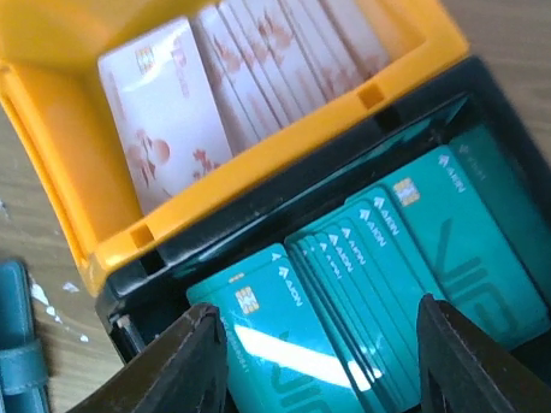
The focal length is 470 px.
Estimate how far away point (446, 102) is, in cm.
14.6
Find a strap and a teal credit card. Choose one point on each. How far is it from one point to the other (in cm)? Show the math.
Strap: at (22, 367), depth ≈ 22.6 cm
Teal credit card: at (297, 401), depth ≈ 20.4 cm
Offset in the image plane ≈ 13.5 cm
Depth offset = 22.6 - 20.4 = 2.2 cm
Distance = √(offset in the image plane² + depth offset²) = √(13.5² + 2.2²) = 13.7 cm
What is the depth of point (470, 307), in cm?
20.2
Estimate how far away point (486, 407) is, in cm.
6.3
